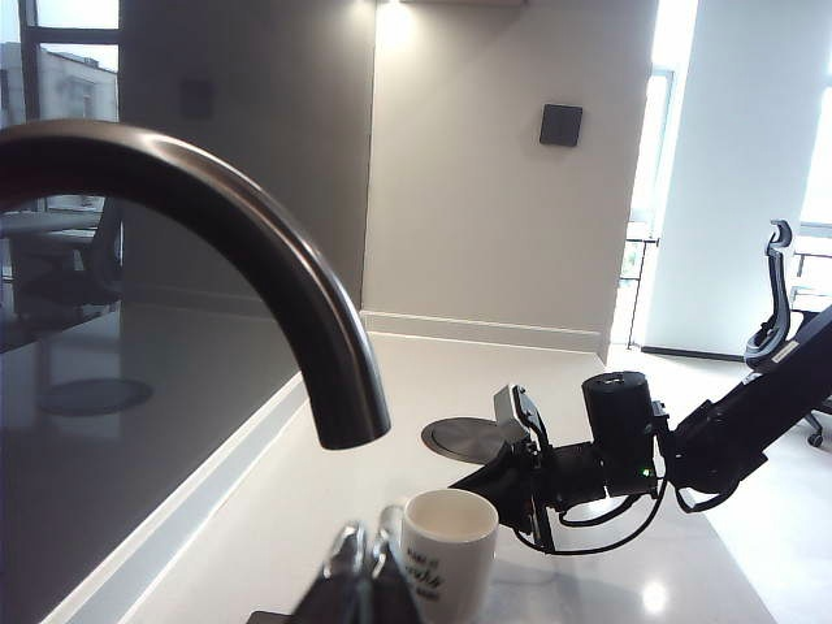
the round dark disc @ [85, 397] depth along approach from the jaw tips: 30.6 centimeters
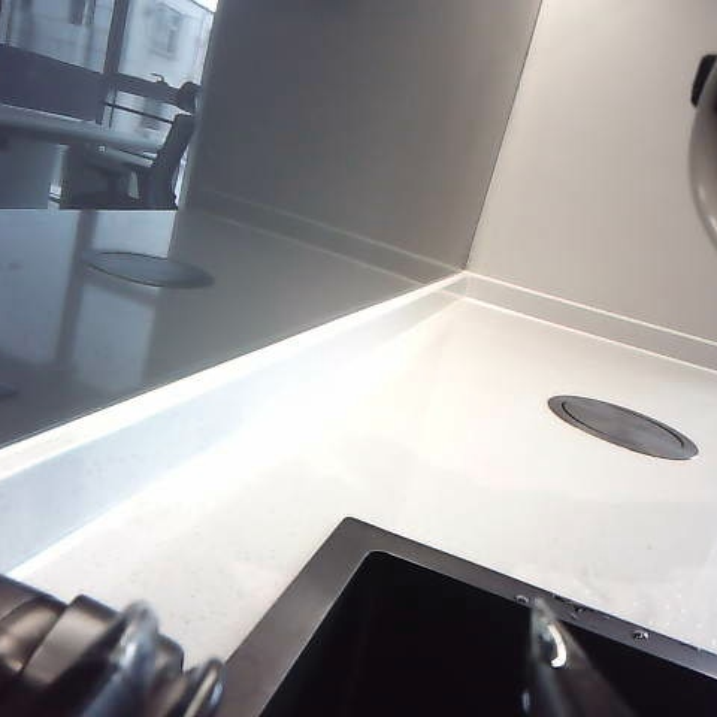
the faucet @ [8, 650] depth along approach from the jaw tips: 3.0 centimeters
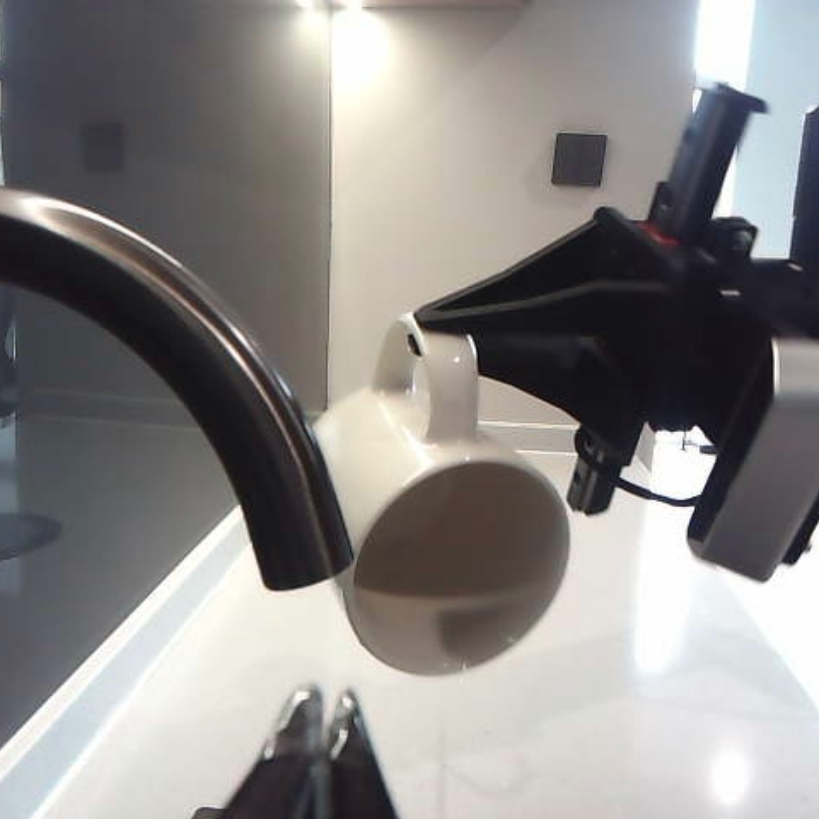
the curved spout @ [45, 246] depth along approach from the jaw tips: 10.5 centimeters
